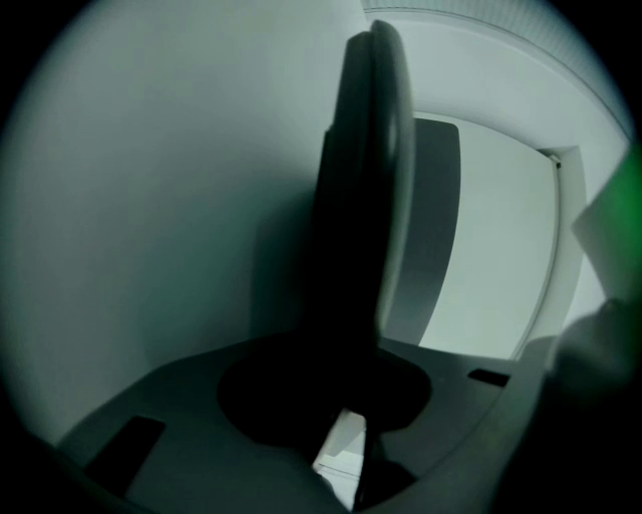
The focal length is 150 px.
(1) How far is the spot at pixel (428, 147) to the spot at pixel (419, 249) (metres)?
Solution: 0.302 m
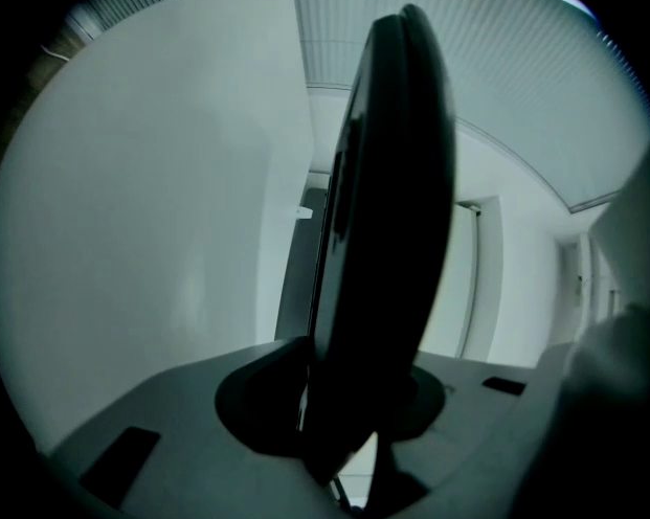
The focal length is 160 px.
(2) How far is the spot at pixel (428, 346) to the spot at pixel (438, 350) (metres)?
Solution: 0.059 m
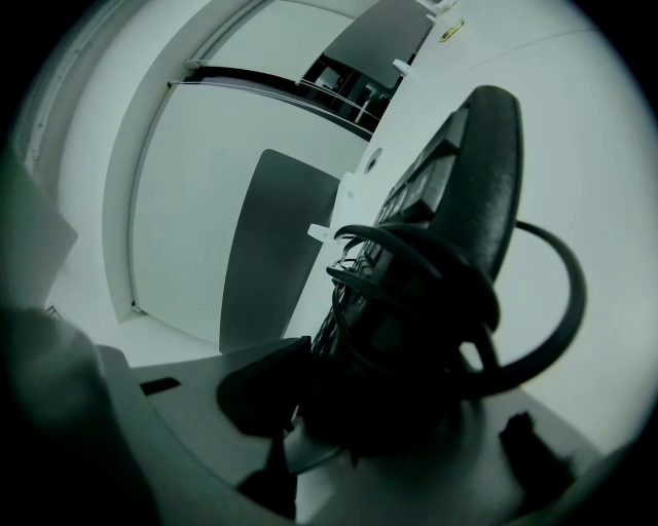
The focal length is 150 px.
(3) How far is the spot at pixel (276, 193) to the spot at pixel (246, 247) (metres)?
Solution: 0.173 m
